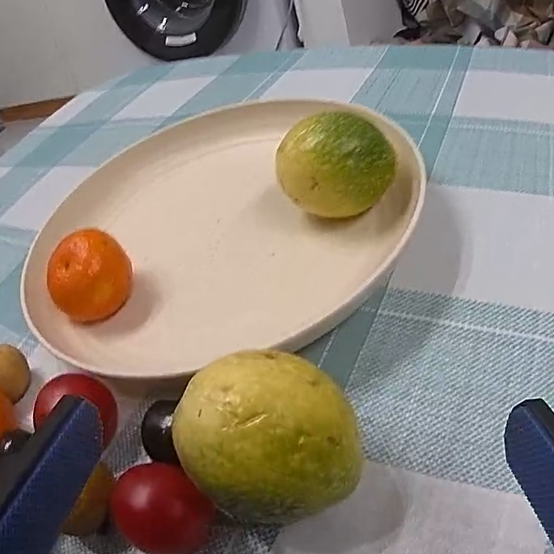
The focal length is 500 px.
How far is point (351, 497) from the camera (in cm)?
13.7
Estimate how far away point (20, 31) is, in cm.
158.4
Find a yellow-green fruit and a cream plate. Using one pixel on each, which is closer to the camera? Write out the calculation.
Yellow-green fruit: at (336, 165), depth ~ 19.5 cm
Cream plate: at (197, 211), depth ~ 25.8 cm
Compare the depths: 19.5 < 25.8
Closer to the camera: yellow-green fruit
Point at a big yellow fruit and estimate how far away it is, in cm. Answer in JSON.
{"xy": [268, 434], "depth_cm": 10.9}
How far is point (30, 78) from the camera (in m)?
1.770
